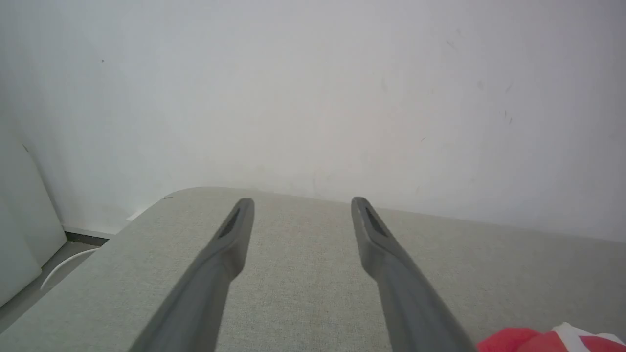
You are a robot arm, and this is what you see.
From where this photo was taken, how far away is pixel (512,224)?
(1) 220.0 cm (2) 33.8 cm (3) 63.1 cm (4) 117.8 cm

(3) 63.1 cm

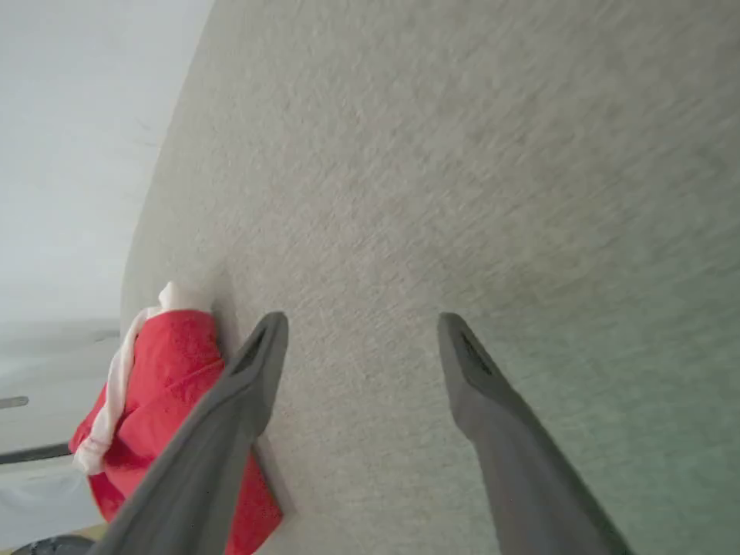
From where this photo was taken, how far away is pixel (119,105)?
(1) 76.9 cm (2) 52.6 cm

(2) 52.6 cm

